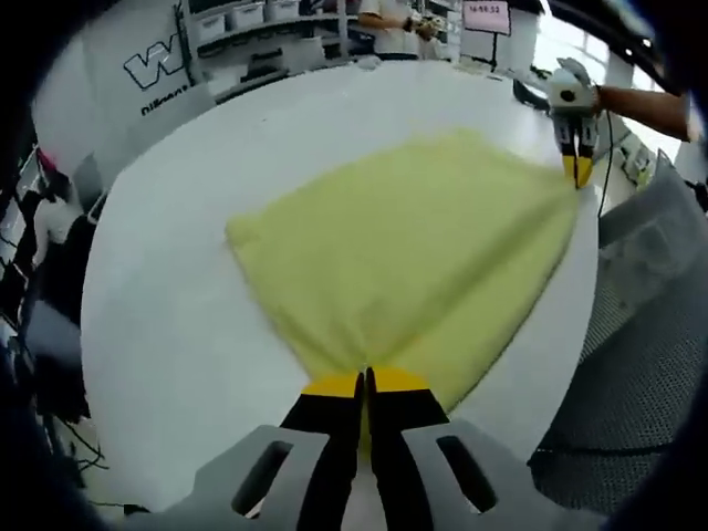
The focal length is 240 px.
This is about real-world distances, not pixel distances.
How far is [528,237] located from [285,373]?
0.217m

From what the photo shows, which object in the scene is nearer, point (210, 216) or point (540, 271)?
point (540, 271)

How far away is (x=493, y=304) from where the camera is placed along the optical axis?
13.6cm

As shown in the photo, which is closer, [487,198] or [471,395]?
[471,395]

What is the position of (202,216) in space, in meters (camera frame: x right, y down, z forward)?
(-0.180, -0.057, 0.222)

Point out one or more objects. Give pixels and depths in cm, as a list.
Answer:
- pale yellow garment (408, 254): 16.2 cm
- white round table (166, 278): 17.7 cm

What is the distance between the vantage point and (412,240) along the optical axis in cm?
17.0

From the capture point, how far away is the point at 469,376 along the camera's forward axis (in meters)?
0.113

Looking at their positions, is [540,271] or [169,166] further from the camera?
[169,166]

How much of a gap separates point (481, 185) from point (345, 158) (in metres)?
0.157

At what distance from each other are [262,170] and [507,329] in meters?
0.301

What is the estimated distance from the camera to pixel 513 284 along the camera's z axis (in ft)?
0.470

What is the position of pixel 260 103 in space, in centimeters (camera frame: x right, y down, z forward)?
(-28.4, -46.6, 51.2)

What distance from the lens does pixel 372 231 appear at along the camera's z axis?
0.179m

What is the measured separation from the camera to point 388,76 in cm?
60.8

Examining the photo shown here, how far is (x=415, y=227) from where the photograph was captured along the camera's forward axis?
0.178 meters

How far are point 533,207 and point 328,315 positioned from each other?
0.712 ft

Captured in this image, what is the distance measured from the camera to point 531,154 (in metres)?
0.269
